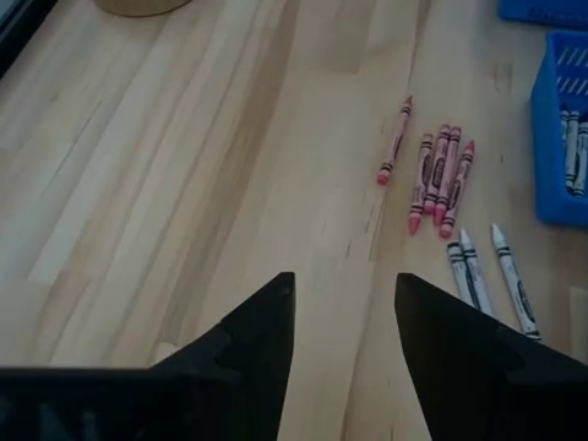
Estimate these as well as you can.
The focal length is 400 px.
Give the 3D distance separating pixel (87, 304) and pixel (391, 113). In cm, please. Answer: approximately 29.0 centimetres
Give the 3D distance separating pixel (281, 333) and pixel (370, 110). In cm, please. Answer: approximately 30.4 centimetres
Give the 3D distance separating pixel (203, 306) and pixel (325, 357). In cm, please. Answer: approximately 9.4 centimetres
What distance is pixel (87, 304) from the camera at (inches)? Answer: approximately 11.7 inches
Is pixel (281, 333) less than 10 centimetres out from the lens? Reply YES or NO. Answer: YES
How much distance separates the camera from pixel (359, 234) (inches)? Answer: approximately 11.9 inches
